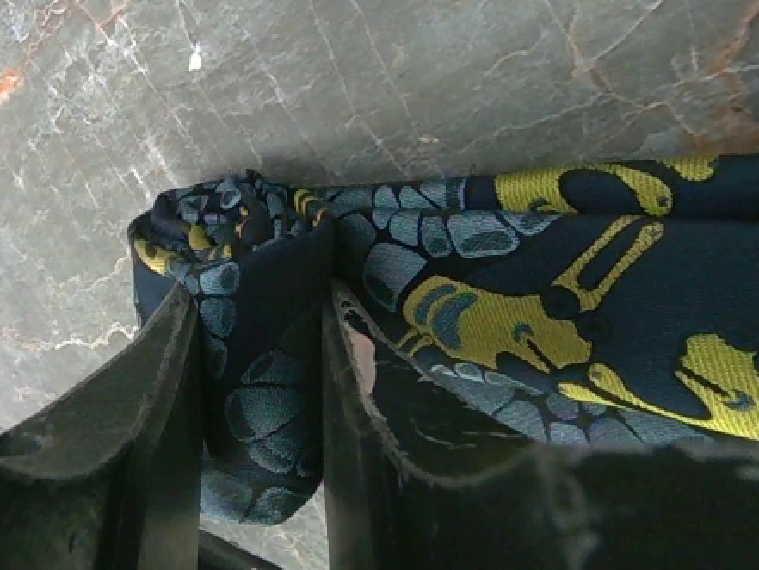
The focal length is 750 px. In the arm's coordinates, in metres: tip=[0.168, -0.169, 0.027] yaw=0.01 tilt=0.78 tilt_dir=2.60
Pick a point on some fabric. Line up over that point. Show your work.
Fabric: at (699, 297)
Spot straight below the gripper: (323, 256)
Error right in the picture ≈ 0.071 m
Error up in the picture ≈ 0.030 m (measured in the arm's xy plane; from this camera angle, the point appears below the landing spot)
Picture right, in the arm's axes = (cos(yaw), sin(yaw)) = (cos(0.01), sin(0.01)) = (1.000, 0.010)
Picture up, in the arm's axes = (-sin(yaw), cos(yaw)) = (-0.010, 1.000)
Move = error right × picture right + error up × picture up = 0.071 × (1.000, 0.010) + 0.030 × (-0.010, 1.000) = (0.071, 0.031) m
Target = tip + move = (0.168, -0.169) + (0.071, 0.031) = (0.239, -0.138) m
Length of the move = √(0.071² + 0.031²) = 0.077 m
Lined up already (within 0.02 m)? 0.077 ≥ 0.02, so no
